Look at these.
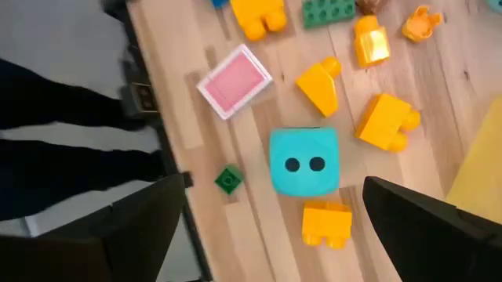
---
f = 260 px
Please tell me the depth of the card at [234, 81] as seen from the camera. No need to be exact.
I'd say 362 millimeters.
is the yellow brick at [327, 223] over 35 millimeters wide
yes
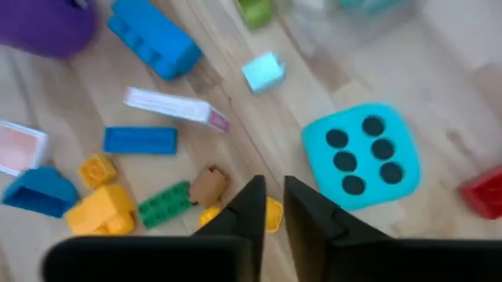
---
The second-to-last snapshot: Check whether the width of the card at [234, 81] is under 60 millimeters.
no
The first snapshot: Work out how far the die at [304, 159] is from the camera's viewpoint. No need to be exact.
Around 295 millimeters.
